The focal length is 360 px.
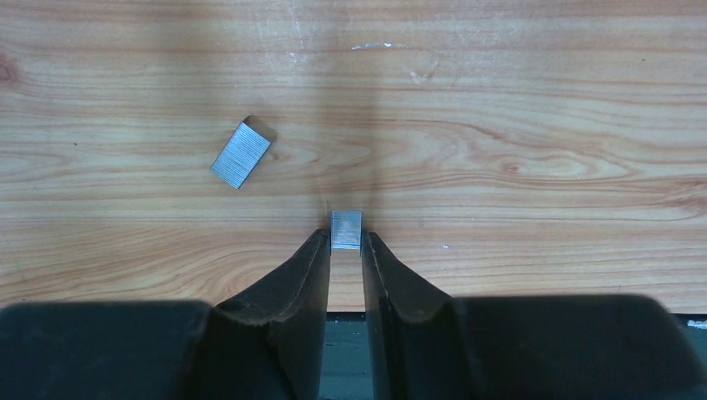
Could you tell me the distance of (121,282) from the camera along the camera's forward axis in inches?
6.67

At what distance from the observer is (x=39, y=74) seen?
0.407 ft

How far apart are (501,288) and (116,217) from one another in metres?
0.17

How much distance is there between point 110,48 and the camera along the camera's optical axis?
0.390 ft

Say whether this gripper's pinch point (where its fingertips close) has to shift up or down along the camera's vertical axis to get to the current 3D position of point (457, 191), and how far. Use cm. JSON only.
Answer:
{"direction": "up", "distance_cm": 2.1}

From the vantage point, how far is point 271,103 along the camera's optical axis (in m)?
0.12

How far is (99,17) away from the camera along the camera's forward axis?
0.375 ft

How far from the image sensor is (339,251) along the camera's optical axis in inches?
6.08

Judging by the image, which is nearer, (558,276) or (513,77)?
(513,77)

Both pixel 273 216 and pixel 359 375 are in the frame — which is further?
pixel 359 375

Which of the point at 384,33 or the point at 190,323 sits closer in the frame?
the point at 190,323

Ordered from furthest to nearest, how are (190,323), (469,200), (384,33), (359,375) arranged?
1. (359,375)
2. (469,200)
3. (384,33)
4. (190,323)

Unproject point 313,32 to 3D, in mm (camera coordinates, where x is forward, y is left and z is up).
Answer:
(114, 12, 53)

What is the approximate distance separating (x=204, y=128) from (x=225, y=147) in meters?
0.01

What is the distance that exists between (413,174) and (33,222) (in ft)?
0.54

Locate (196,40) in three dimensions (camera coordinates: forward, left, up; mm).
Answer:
(116, 50, 52)

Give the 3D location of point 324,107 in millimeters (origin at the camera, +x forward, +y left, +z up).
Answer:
(125, 9, 31)

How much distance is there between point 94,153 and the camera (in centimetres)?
13.8

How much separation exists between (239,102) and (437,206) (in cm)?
8.4

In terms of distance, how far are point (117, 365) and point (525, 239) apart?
0.488ft

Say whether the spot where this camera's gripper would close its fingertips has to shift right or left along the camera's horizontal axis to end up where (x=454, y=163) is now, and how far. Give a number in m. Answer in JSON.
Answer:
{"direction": "right", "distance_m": 0.045}

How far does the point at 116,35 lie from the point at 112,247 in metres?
0.09

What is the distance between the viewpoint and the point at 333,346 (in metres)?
0.18

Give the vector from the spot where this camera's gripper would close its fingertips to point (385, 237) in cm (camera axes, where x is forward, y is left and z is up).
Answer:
(0.1, -2.1, 0.2)

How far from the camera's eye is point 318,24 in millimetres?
113

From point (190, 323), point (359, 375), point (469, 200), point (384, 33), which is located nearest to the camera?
point (190, 323)

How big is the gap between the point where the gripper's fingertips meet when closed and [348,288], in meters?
0.03
